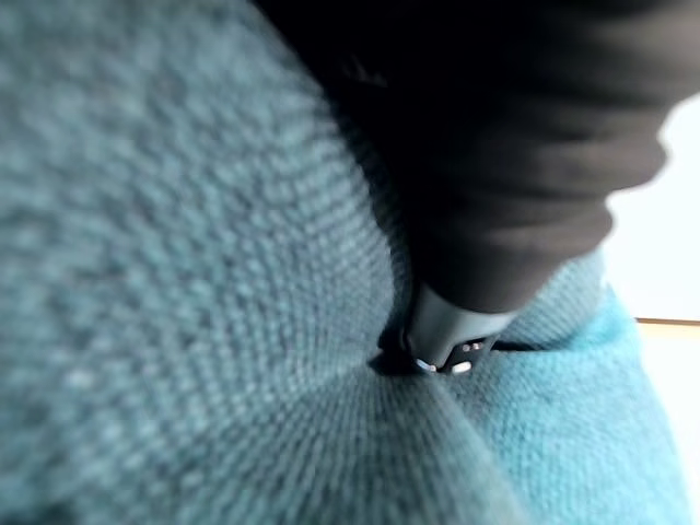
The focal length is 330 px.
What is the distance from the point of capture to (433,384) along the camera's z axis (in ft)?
0.283

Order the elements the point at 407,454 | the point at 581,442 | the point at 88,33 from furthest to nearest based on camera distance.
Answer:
the point at 581,442 > the point at 407,454 > the point at 88,33

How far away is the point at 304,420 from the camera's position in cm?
6.0

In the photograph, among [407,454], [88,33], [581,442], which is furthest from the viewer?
[581,442]

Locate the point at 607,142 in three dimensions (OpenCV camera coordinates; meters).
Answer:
(0.039, -0.020, 0.052)

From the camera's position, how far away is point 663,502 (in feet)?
0.278

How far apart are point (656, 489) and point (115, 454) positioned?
0.399 ft

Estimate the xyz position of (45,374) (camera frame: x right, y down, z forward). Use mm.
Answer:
(-35, 11, 36)

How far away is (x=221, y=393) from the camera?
50 mm

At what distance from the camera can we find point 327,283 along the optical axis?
0.066 metres

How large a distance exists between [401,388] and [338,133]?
0.058 m

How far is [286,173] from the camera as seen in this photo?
0.178ft

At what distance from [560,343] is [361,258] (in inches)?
2.85

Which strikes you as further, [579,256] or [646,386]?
[646,386]

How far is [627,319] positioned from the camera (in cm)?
11.1

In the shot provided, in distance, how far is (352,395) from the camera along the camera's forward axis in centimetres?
7.0

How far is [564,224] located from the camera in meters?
0.062

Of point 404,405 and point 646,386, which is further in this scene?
point 646,386

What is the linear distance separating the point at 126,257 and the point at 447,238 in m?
0.055

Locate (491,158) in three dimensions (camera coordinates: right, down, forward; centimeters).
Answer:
(2.2, -1.9, 5.6)

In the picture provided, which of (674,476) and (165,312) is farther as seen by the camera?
(674,476)

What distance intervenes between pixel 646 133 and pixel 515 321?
55 millimetres

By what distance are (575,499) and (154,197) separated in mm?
103
